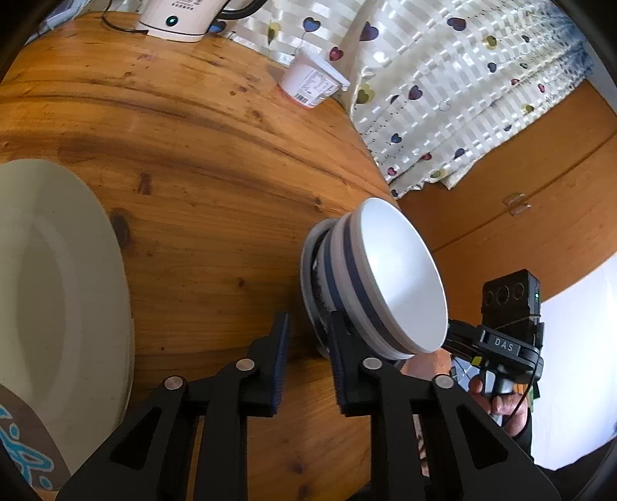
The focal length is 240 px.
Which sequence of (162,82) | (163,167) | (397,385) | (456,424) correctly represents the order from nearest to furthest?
(456,424) < (397,385) < (163,167) < (162,82)

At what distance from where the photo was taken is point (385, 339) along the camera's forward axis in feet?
0.390

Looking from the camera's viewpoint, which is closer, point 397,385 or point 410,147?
point 397,385

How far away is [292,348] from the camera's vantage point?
0.154 metres

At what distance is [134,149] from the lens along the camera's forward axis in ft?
0.417

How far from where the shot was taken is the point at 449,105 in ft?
2.112

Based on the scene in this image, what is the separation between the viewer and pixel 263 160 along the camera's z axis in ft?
0.727

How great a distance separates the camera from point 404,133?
816 mm

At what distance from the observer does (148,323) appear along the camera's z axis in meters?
0.101

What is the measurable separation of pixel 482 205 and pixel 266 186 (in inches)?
38.81

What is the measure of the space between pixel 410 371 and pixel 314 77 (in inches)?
17.94

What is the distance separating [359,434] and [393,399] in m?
0.140

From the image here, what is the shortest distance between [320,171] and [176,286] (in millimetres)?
231

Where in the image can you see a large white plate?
(58, 270)

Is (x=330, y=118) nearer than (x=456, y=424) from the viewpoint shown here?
No

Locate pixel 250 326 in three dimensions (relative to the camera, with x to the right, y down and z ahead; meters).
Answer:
(-0.035, 0.043, 0.142)

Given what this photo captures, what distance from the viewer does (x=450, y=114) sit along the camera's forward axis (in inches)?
26.05

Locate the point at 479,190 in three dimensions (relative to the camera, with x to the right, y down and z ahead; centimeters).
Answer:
(74.6, -29.3, 79.2)
